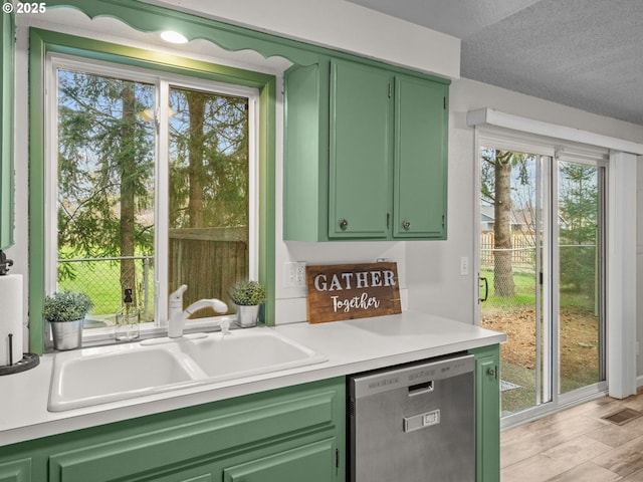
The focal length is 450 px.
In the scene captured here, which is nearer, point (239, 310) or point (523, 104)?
point (239, 310)

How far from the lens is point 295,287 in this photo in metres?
2.27

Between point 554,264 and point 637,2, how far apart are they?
2015 mm

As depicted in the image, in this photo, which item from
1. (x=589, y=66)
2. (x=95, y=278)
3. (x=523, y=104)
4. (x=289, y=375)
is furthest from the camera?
(x=523, y=104)

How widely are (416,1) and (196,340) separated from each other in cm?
177

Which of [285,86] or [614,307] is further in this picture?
[614,307]

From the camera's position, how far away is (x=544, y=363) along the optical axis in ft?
11.3

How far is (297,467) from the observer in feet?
5.03

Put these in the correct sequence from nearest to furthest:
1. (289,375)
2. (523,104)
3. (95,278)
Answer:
1. (289,375)
2. (95,278)
3. (523,104)

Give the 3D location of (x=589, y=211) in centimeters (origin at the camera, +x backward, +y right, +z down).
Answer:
(-380, 229, -25)

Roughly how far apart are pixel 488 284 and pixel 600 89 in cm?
158

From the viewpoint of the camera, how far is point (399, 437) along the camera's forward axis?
1727mm

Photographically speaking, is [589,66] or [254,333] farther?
[589,66]

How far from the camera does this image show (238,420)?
1.42m

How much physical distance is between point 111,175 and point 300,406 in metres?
1.26

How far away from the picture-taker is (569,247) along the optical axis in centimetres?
364

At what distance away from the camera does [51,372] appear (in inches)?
59.0

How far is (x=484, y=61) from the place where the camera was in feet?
8.70

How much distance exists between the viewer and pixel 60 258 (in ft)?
6.06

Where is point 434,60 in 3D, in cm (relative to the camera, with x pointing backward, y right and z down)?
(-227, 58, -92)

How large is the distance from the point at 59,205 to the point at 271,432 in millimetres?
1258

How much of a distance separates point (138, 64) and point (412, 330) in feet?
5.63

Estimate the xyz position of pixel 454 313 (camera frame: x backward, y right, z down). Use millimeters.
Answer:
(-2867, 858, 469)
